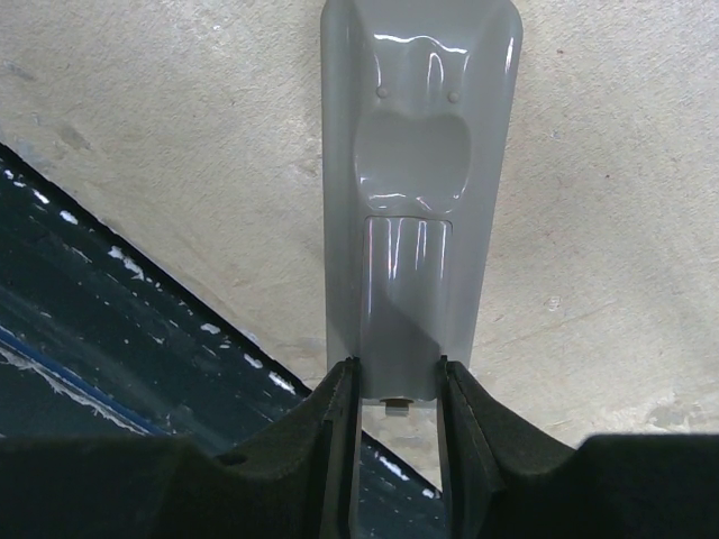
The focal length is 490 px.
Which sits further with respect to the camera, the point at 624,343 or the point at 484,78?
the point at 624,343

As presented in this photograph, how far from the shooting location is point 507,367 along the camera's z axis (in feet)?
0.604

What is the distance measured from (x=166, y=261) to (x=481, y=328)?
11.3 centimetres

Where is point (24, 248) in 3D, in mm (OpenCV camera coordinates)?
(-112, -7, 174)

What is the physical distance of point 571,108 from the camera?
134 mm

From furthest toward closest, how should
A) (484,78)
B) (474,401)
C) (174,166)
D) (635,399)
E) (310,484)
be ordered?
(635,399) → (174,166) → (484,78) → (474,401) → (310,484)

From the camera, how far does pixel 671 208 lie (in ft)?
0.475

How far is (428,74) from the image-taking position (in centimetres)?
12.2

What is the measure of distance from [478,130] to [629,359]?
0.363 feet

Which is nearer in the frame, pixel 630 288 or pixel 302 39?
pixel 302 39

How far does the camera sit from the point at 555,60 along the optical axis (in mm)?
128

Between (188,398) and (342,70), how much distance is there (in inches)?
5.60

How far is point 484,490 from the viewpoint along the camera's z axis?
6.2 cm

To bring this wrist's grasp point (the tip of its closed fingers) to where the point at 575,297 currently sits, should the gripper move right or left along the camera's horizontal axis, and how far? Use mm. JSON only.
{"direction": "right", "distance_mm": 63}

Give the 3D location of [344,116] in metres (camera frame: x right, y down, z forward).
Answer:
(-0.004, -0.041, 0.131)

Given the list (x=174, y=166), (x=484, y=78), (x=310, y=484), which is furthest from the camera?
(x=174, y=166)

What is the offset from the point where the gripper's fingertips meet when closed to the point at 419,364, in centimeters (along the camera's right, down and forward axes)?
(0.4, -0.1, -1.1)

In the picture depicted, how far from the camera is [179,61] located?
0.458ft

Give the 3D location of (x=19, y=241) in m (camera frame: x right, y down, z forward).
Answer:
(-0.112, -0.009, 0.172)

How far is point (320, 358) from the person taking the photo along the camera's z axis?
7.50 inches

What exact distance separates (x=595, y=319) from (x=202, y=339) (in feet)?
0.476

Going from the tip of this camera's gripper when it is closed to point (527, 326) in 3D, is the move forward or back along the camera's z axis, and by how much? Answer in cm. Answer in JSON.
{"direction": "forward", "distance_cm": 2.6}

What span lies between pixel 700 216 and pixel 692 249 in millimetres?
12

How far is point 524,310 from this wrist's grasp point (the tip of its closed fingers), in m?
0.053

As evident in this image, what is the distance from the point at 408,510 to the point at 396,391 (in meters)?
0.125

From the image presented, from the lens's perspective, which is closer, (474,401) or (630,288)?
(474,401)

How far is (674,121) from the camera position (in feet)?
0.433
